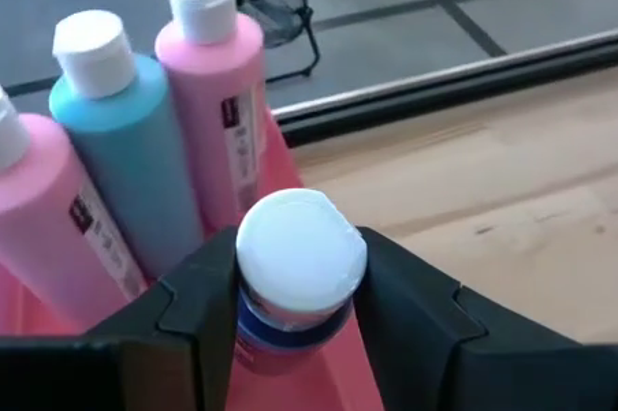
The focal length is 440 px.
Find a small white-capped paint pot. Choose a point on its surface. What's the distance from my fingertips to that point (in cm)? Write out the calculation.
Where the fingertips would meet: at (292, 253), depth ≈ 11.0 cm
Small white-capped paint pot: at (301, 247), depth ≈ 8.9 cm
Forward = object depth - fingertip depth = 8.9 - 11.0 = -2.1 cm
Right of the fingertips ≈ 0.0 cm
Down from the fingertips ≈ -0.5 cm
Total distance = √(forward² + right² + down²) = √((-2.1)² + 0.0² + (-0.5)²) = 2.2 cm
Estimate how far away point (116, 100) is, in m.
0.171
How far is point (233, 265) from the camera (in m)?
0.088
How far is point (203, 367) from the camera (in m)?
0.065
